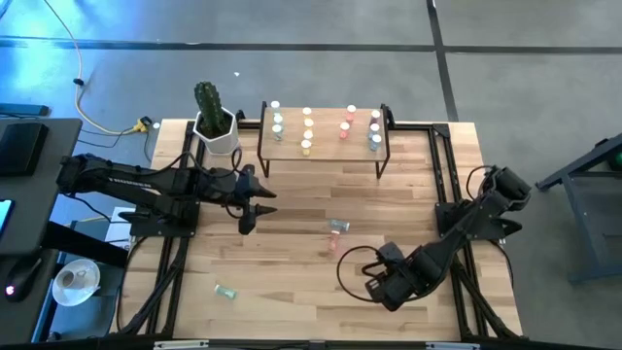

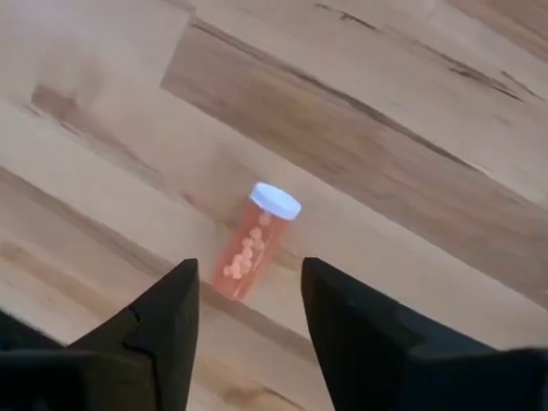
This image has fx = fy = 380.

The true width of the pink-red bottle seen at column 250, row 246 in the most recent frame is 2.6 cm.
